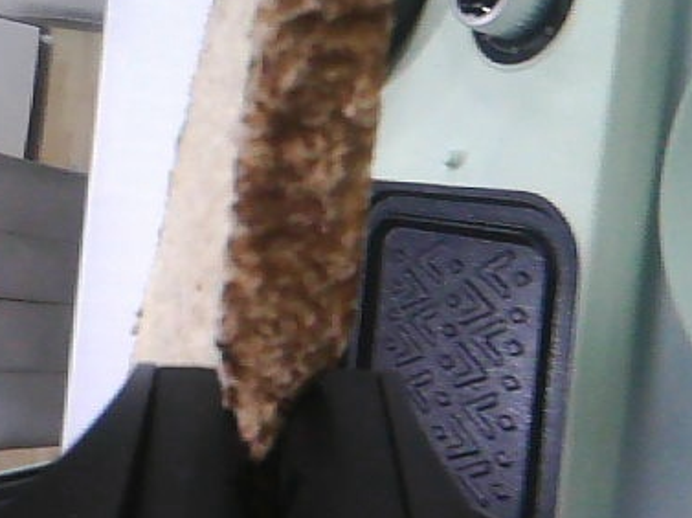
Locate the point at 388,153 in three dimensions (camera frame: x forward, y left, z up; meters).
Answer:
(0.388, -0.018, 0.045)

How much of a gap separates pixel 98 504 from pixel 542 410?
0.838 ft

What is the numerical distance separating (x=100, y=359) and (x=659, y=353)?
1.764 ft

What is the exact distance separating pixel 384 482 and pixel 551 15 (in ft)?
0.86

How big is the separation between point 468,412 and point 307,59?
10.67 inches

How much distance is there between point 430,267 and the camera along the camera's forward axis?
1.214 ft

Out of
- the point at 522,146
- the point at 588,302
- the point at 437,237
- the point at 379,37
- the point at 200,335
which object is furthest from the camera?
the point at 437,237

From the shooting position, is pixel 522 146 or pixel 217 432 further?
pixel 522 146

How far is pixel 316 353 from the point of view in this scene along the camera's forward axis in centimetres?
10.4

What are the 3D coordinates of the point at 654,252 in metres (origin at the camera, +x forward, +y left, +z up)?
(0.348, -0.114, 0.003)

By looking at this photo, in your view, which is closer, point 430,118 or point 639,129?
point 639,129

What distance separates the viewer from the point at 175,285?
6.61 inches

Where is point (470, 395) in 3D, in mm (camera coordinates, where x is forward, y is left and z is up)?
(347, -47, -51)

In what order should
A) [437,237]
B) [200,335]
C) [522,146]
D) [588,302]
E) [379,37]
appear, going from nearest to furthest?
[379,37] < [200,335] < [588,302] < [522,146] < [437,237]

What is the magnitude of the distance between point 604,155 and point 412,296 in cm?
10.5

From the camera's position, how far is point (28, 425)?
1.45 metres

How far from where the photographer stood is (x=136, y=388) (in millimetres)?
105

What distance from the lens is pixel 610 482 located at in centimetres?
32.5

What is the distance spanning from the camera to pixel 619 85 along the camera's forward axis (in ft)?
1.00

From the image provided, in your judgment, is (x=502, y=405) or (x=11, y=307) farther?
(x=11, y=307)

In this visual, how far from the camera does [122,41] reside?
78.0 cm

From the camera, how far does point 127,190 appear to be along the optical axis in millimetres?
750

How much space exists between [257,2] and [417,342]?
288mm
